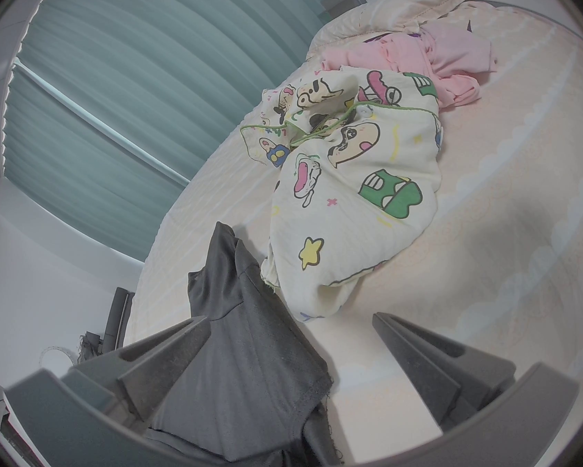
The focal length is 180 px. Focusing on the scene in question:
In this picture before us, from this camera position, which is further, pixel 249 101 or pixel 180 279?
pixel 249 101

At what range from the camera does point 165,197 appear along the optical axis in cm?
151.1

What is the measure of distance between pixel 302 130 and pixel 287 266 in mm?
138

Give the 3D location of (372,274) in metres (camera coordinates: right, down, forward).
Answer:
(0.060, 0.031, 0.125)

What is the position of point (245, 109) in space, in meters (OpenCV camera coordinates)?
(-0.343, -0.941, 1.164)

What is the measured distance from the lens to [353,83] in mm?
116

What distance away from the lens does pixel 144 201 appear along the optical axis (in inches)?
57.37

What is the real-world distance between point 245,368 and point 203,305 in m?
0.12

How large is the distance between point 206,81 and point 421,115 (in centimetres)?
147.5

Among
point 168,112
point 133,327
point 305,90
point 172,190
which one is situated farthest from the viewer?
point 172,190

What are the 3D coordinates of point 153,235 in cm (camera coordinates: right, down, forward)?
(-163.2, 3.8, 178.9)

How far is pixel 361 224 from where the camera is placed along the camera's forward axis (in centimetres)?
11.1

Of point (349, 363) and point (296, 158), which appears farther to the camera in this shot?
point (296, 158)

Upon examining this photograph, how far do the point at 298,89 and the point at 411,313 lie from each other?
0.702 ft

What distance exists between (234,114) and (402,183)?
4.786ft

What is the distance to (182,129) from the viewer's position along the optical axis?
1.13 metres

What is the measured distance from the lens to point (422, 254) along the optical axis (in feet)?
0.35

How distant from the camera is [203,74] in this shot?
0.90 m

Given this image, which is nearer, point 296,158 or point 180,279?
point 296,158

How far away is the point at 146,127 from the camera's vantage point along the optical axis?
3.357 ft

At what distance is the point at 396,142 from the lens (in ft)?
0.36

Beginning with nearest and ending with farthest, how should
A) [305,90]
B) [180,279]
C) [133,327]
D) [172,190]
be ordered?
[305,90]
[180,279]
[133,327]
[172,190]

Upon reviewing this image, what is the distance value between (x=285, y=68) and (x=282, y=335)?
5.088 ft
